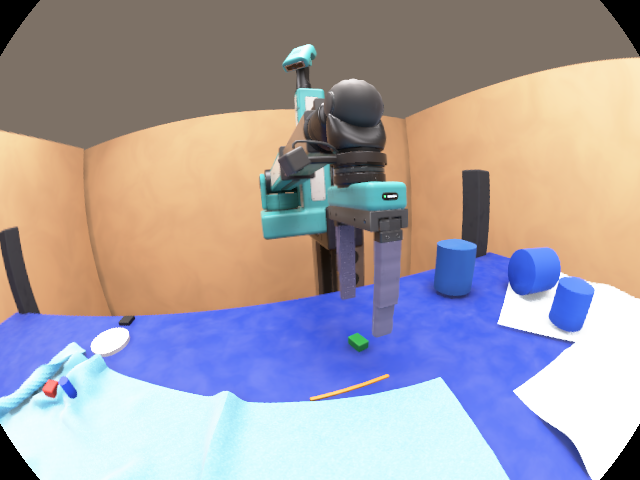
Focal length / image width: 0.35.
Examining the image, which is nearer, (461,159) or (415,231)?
(461,159)

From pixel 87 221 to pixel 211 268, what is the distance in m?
1.51

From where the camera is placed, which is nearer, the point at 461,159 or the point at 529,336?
the point at 529,336

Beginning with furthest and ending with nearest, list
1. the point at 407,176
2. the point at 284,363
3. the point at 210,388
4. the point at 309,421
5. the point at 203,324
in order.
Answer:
the point at 407,176 → the point at 203,324 → the point at 284,363 → the point at 210,388 → the point at 309,421

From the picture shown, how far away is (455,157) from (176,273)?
2.65m

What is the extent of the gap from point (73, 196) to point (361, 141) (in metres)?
2.48

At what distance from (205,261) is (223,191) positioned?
641 millimetres

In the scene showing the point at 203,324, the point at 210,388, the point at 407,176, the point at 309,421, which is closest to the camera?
the point at 309,421

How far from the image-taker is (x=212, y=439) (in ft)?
0.45

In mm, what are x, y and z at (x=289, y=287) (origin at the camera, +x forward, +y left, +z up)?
(2066, 290, -451)

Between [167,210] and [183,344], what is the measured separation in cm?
175.8

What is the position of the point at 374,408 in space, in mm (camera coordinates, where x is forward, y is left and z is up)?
(194, -61, -189)

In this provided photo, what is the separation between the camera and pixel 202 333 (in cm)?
35.7

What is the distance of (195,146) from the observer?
62.60 inches

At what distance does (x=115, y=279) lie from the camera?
1.54 metres

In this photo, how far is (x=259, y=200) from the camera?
6.044 feet

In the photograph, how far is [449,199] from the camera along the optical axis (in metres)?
1.69

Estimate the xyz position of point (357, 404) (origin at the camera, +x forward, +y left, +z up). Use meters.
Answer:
(0.203, -0.043, -0.188)

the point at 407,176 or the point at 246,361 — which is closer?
the point at 246,361

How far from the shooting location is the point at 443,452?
0.386ft

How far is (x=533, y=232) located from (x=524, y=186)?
301 mm

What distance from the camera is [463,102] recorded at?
1.27m

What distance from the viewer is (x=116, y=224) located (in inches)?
58.02
